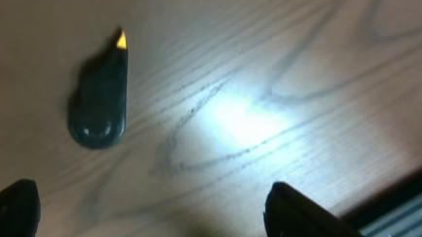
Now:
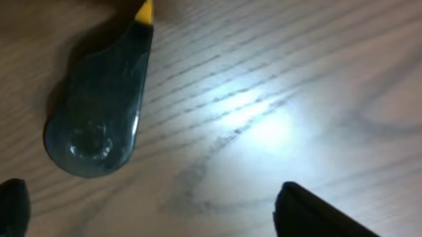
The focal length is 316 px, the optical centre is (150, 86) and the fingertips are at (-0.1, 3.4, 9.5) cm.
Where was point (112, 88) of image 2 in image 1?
[107, 91]
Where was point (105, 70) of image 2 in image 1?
[101, 79]
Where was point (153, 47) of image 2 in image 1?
[129, 63]
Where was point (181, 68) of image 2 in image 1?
[149, 73]
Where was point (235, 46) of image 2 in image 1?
[182, 55]
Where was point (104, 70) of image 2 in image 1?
[101, 79]
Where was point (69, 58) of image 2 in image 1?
[78, 74]
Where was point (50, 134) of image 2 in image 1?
[72, 125]
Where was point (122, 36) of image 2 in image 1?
[110, 57]
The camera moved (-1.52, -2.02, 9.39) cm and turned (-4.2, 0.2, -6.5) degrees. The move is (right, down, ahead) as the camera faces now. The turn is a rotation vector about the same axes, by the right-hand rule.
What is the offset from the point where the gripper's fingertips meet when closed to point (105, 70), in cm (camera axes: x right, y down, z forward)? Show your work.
Same point in image 1: (101, 79)
Lens distortion: small
Without the rotation = (101, 79) rotated by (4.2, -0.2, 6.5) degrees = (102, 50)
Disparity in y = 50 - 70 = -20 px
Pixels from centre = 50 - 86 = -36 px
Depth = (focal length × move down - pixels from centre × move ahead) / disparity = (316 × (-2.02) - (-36) × 9.39) / (-20) = (-638.32 - (-338.04)) / (-20) = -300.28 / (-20) = 15.0 cm
Right of the camera = (x - centre x) × depth / focal length = (105 - 150) × 15.0 / 316 = -2.1 cm
Down from the camera = (y - centre y) × depth / focal length = (70 - 86) × 15.0 / 316 = -0.8 cm
From the fingertips = (right, down, depth) - fingertips = (-2.1, -0.8, 15.0) - (-0.1, 3.4, 9.5) = (-2.0, -4.2, 5.5) cm
Would closing now pinch that exact spot? no
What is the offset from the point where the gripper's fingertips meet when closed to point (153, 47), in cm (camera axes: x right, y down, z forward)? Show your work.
Same point in image 1: (129, 63)
Lens distortion: small
Without the rotation = (129, 63) rotated by (4.2, -0.2, 6.5) degrees = (132, 37)
Disparity in x = 132 - 153 = -21 px
Pixels from centre = 132 - 150 = -18 px
Depth = (focal length × move right - pixels from centre × move ahead) / disparity = (316 × (-1.52) - (-18) × 9.39) / (-21) = (-480.32 - (-169.02)) / (-21) = -311.3 / (-21) = 14.8 cm
Right of the camera = (x - centre x) × depth / focal length = (153 - 150) × 14.8 / 316 = 0.1 cm
Down from the camera = (y - centre y) × depth / focal length = (47 - 86) × 14.8 / 316 = -1.8 cm
From the fingertips = (right, down, depth) - fingertips = (0.1, -1.8, 14.8) - (-0.1, 3.4, 9.5) = (0.2, -5.2, 5.3) cm
Would closing now pinch that exact spot? no
